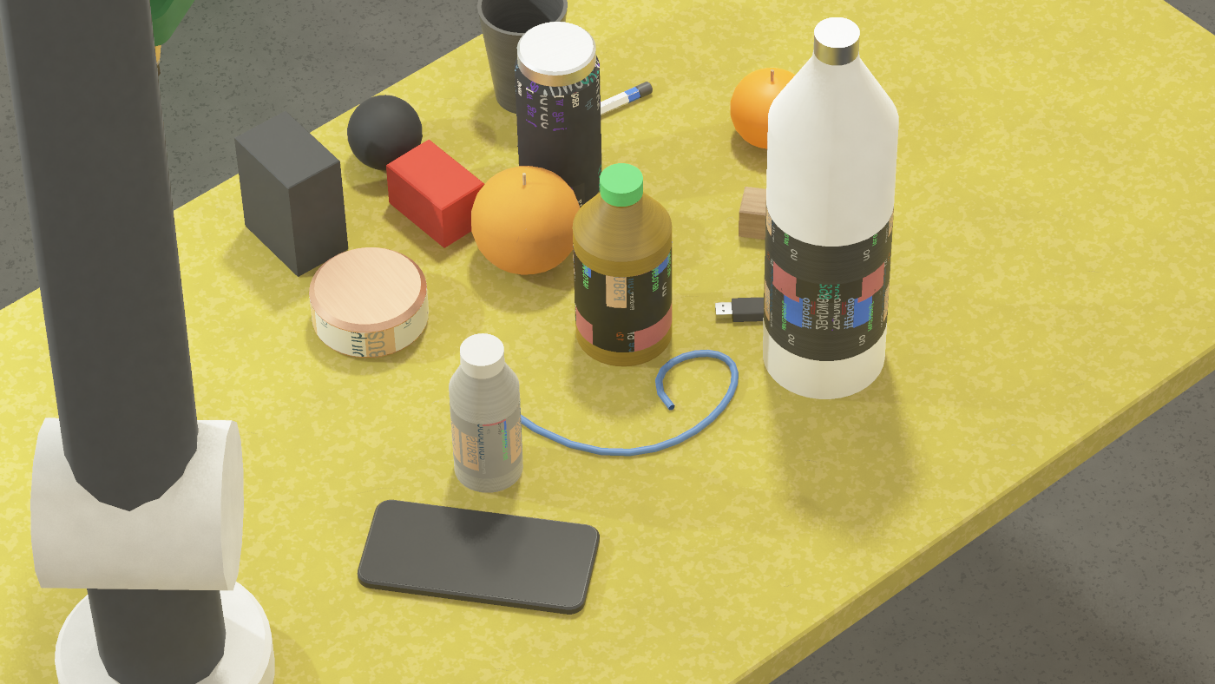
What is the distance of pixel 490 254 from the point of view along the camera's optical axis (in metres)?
2.67

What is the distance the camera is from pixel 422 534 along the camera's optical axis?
99.24 inches

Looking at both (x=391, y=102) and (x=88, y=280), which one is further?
(x=391, y=102)

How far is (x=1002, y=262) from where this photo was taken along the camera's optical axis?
8.862 ft

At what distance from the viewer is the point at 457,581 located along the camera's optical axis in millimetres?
2492

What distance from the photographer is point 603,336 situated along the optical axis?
2617mm

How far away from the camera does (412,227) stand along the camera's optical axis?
8.973 ft

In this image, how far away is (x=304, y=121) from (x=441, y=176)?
120.0cm

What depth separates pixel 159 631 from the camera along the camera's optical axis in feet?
7.71

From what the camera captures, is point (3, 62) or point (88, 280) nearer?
point (88, 280)

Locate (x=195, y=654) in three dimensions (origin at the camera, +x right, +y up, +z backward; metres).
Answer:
(-0.267, -0.202, -2.382)

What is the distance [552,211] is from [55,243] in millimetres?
587

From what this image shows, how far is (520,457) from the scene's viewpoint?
2.55 meters

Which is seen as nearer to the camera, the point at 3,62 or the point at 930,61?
the point at 930,61

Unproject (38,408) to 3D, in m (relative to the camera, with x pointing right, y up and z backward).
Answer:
(-0.406, -0.047, -2.617)

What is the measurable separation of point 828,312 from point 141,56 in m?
0.65

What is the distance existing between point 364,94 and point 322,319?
131.1 cm
